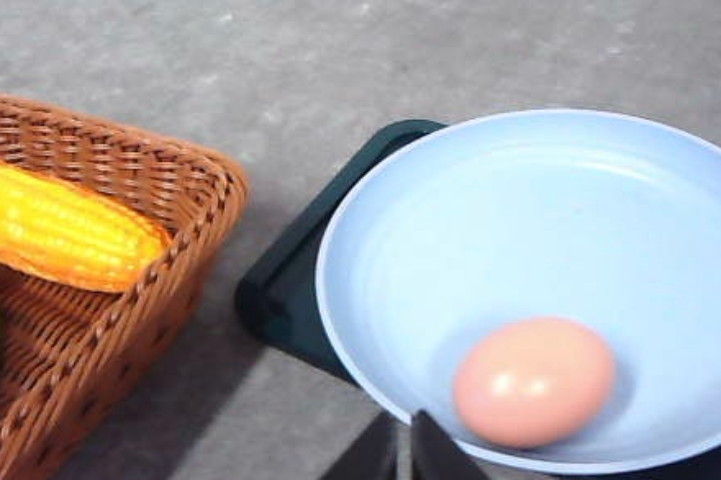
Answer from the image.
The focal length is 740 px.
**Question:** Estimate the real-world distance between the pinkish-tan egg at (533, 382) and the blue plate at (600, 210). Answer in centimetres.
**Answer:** around 12.9 cm

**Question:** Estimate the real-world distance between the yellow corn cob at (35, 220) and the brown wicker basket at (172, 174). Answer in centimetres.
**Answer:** around 6.1 cm

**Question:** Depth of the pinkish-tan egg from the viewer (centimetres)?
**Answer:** around 24.7 cm

